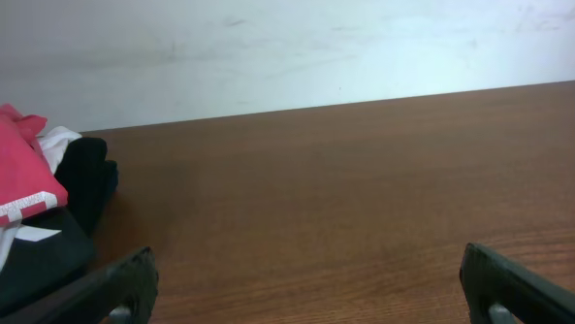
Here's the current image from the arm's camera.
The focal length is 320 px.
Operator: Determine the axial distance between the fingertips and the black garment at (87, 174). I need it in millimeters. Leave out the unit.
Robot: 221
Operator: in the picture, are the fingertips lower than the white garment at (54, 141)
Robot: yes
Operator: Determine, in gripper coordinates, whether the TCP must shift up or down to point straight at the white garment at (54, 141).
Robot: down
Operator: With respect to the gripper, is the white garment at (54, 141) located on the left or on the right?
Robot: left
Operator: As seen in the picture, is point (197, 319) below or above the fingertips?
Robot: below
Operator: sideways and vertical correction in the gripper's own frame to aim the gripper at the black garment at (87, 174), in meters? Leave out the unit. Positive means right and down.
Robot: -0.242, 0.100
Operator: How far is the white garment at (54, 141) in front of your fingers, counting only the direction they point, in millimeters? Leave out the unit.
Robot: 242
